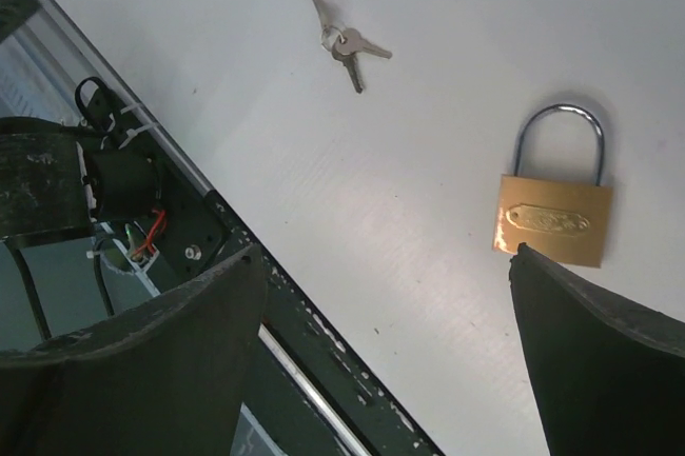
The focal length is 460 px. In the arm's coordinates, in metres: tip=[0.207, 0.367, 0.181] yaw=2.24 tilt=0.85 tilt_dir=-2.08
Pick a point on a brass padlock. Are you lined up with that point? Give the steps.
Brass padlock: pixel (552, 216)
Going straight down, the gripper lands at: (491, 200)
Offset right in the image ≈ 0.041 m
Offset up in the image ≈ -0.007 m
Image right, in the arm's axes = (cos(yaw), sin(yaw)) = (cos(2.24), sin(2.24)) = (-0.620, 0.784)
Image up, in the arm's axes = (-sin(yaw), cos(yaw)) = (-0.784, -0.620)
Move = offset right × image right + offset up × image up = 0.041 × (-0.620, 0.784) + (-0.007) × (-0.784, -0.620) = (-0.020, 0.036) m
Target = tip + move = (0.207, 0.367) + (-0.020, 0.036) = (0.187, 0.403) m
Distance to move = √((-0.020)² + 0.036²) = 0.041 m
Lined up (within 0.02 m)? 0.041 ≥ 0.02, so no
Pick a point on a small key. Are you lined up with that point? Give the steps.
Small key: pixel (348, 58)
Going straight down, the gripper lands at: (491, 200)
Offset right in the image ≈ -0.109 m
Offset up in the image ≈ 0.100 m
Image right, in the arm's axes = (cos(yaw), sin(yaw)) = (cos(2.24), sin(2.24)) = (-0.620, 0.784)
Image up, in the arm's axes = (-sin(yaw), cos(yaw)) = (-0.784, -0.620)
Move = offset right × image right + offset up × image up = -0.109 × (-0.620, 0.784) + 0.100 × (-0.784, -0.620) = (-0.011, -0.147) m
Target = tip + move = (0.207, 0.367) + (-0.011, -0.147) = (0.196, 0.220) m
Distance to move = √((-0.011)² + (-0.147)²) = 0.147 m
Lined up (within 0.02 m)? 0.147 ≥ 0.02, so no
